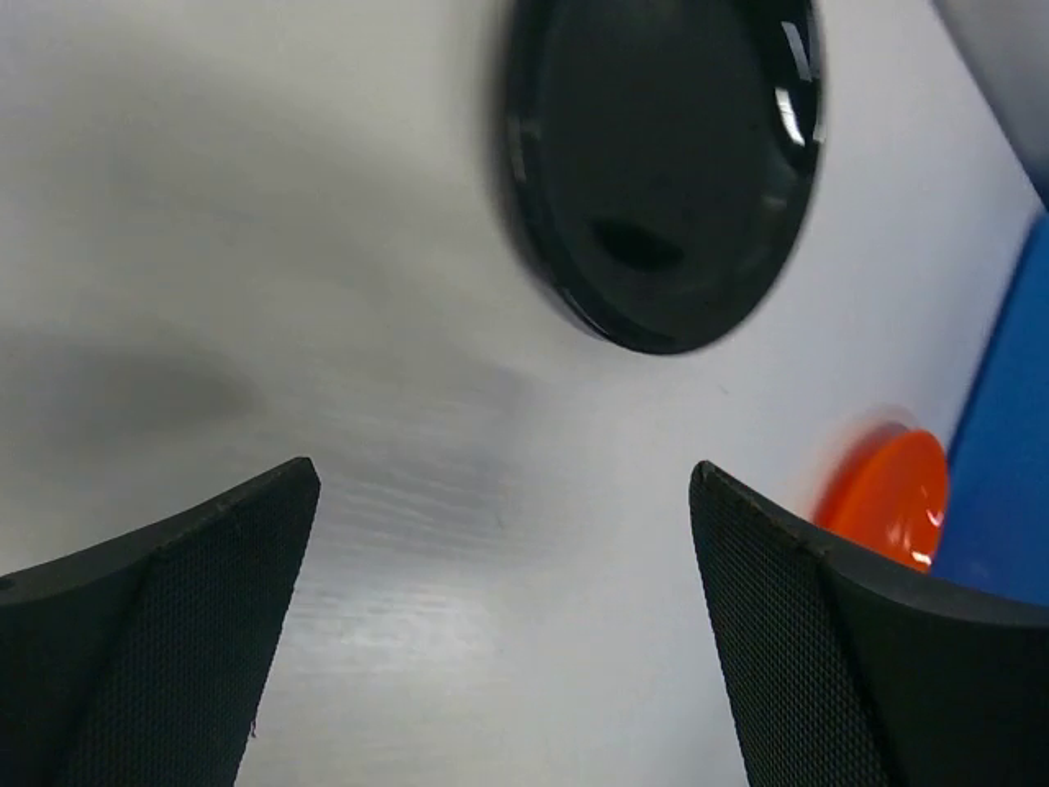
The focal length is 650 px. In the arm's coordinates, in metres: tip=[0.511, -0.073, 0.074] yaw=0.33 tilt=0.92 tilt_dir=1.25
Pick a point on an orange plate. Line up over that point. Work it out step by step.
Orange plate: pixel (882, 504)
Going straight down, the gripper lands at: (401, 431)
Gap right in the image ≈ 0.314 m
Gap up in the image ≈ -0.091 m
Image right, in the arm's axes = (cos(yaw), sin(yaw)) = (cos(0.33), sin(0.33)) = (0.946, 0.324)
Image up, in the arm's axes = (-sin(yaw), cos(yaw)) = (-0.324, 0.946)
Move = gap right * image right + gap up * image up = 0.314 * (0.946, 0.324) + (-0.091) * (-0.324, 0.946) = (0.327, 0.016) m
Goal = tip + move = (0.511, -0.073) + (0.327, 0.016) = (0.838, -0.057) m
Length of the move = sqrt(0.327^2 + 0.016^2) = 0.327 m
Lined up to begin with (within 0.02 m)? 0.327 >= 0.02, so no
